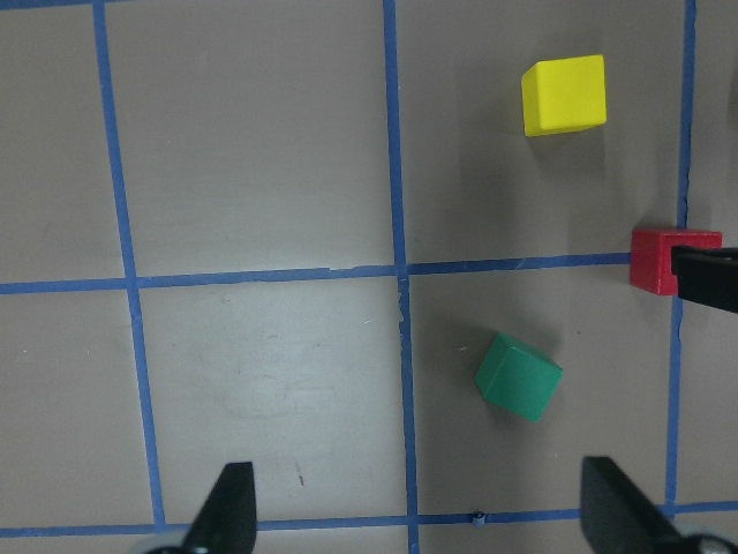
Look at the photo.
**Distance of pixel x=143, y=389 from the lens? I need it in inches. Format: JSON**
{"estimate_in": 19.3}

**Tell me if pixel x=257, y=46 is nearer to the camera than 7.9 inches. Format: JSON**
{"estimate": false}

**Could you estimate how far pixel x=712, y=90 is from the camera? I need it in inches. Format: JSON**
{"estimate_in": 17.3}

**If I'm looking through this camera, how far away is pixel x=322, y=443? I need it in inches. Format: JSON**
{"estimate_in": 19.5}

